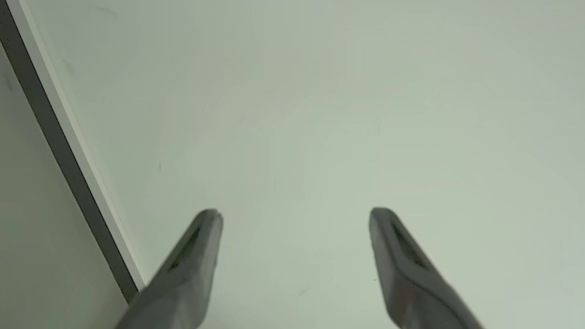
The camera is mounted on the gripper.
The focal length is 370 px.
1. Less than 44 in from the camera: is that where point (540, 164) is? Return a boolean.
True
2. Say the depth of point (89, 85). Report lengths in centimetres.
Approx. 62 cm.
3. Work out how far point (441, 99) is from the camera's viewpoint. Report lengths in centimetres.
Approx. 61 cm.
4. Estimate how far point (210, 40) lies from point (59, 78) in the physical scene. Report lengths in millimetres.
Approx. 275 mm.
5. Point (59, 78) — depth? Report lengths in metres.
Approx. 0.61 m.
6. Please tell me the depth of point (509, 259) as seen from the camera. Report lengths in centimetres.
Approx. 73 cm.
